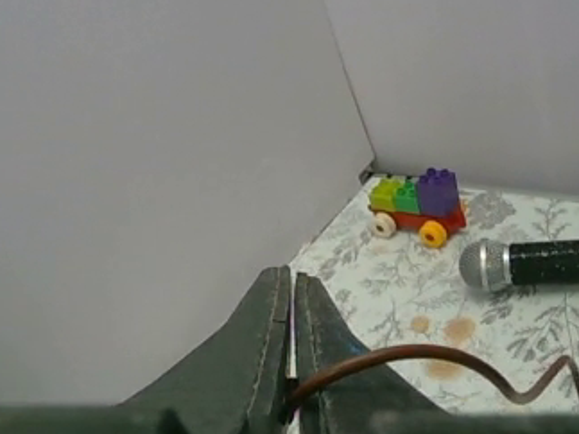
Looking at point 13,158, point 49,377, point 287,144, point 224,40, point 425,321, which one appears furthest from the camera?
point 287,144

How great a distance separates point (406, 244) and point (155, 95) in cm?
30.9

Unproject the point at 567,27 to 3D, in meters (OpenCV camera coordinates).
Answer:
(0.269, -0.183, 0.670)

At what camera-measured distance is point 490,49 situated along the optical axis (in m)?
0.736

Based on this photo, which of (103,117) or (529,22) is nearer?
(103,117)

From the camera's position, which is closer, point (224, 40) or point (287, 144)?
point (224, 40)

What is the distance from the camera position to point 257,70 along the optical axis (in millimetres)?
762

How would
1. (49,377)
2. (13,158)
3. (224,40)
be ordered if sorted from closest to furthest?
(13,158), (49,377), (224,40)

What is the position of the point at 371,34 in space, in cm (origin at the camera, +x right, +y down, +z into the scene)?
(9.6, -21.2, 81.5)

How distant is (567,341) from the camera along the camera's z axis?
1.935 ft

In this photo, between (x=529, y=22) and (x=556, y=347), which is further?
(x=529, y=22)

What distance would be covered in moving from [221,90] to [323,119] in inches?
6.68

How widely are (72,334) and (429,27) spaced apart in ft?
1.589

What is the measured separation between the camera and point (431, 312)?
671 mm

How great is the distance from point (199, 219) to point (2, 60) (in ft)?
0.830

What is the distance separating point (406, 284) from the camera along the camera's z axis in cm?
71.6

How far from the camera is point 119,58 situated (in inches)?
24.86

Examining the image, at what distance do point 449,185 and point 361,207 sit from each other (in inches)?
5.97

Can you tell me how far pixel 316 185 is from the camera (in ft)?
2.812

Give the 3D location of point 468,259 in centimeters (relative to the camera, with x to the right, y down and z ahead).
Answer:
(16.7, 3.9, 65.4)

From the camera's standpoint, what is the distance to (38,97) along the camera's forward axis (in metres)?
0.580

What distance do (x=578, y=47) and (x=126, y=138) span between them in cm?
44.3

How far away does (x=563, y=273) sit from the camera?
0.623 meters
